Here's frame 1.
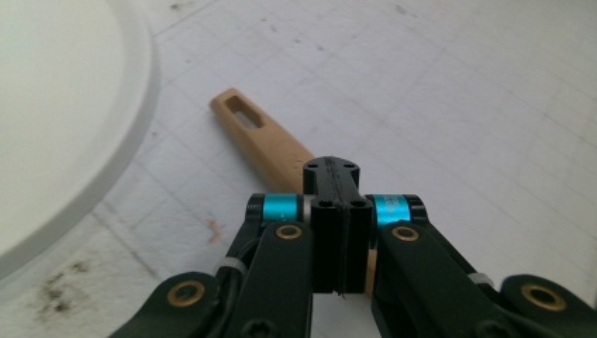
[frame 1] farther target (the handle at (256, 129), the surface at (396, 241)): the handle at (256, 129)
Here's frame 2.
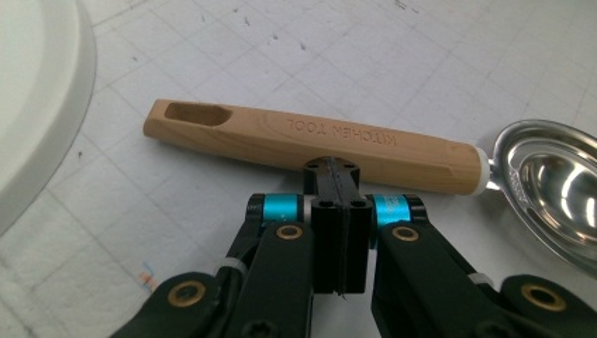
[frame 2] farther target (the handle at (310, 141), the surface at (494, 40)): the surface at (494, 40)
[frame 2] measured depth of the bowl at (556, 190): 5.3 in
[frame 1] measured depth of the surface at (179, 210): 5.1 in
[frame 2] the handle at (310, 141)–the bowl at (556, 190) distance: 4.6 in
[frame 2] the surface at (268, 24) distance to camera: 6.0 in
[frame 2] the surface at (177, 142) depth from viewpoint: 4.3 in
